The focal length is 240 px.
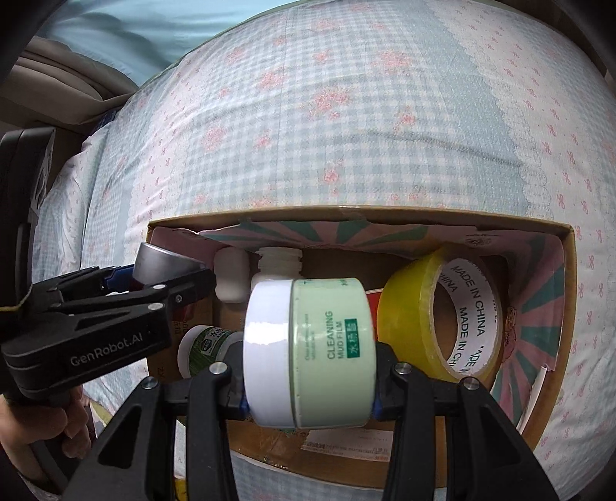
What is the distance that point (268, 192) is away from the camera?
24.1 cm

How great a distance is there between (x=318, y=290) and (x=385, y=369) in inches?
1.60

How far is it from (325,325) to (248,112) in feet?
0.992

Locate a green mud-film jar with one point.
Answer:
(308,351)

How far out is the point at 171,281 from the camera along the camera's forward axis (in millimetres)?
118

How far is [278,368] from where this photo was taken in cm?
7.0

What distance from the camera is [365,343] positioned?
0.075 metres

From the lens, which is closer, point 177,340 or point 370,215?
point 370,215

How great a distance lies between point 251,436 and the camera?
0.473ft

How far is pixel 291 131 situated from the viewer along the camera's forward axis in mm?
236

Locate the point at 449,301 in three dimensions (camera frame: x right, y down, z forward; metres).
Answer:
(0.117, 0.031, 0.170)

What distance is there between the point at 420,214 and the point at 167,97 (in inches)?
22.68

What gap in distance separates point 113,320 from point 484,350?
8.38 inches

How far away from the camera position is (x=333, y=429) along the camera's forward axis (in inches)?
5.94

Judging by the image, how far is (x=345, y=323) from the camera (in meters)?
0.079

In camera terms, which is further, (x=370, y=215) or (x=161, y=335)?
(x=370, y=215)

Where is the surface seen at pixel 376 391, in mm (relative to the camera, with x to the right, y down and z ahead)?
(24, 45, 72)

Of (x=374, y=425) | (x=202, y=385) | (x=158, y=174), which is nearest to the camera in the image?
(x=202, y=385)
